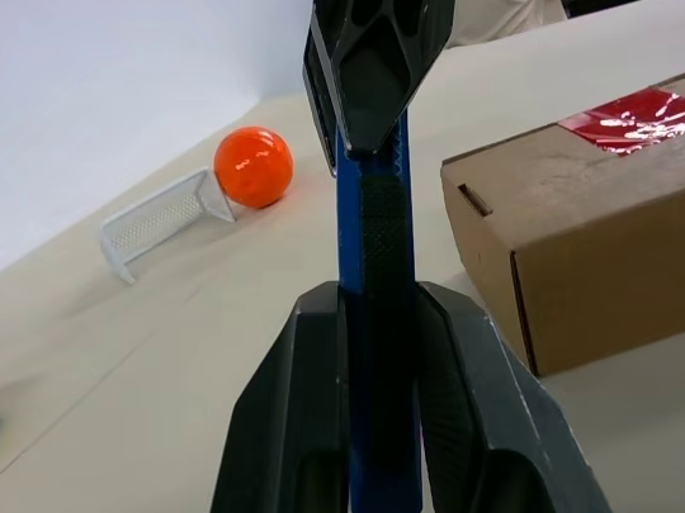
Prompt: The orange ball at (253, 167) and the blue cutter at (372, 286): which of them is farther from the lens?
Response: the orange ball

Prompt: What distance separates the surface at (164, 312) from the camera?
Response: 35.4 cm

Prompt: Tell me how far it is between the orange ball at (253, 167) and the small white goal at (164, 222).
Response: 9.2 cm

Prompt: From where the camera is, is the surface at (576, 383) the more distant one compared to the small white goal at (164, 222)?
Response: no

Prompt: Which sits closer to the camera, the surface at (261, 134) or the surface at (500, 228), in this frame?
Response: the surface at (500, 228)

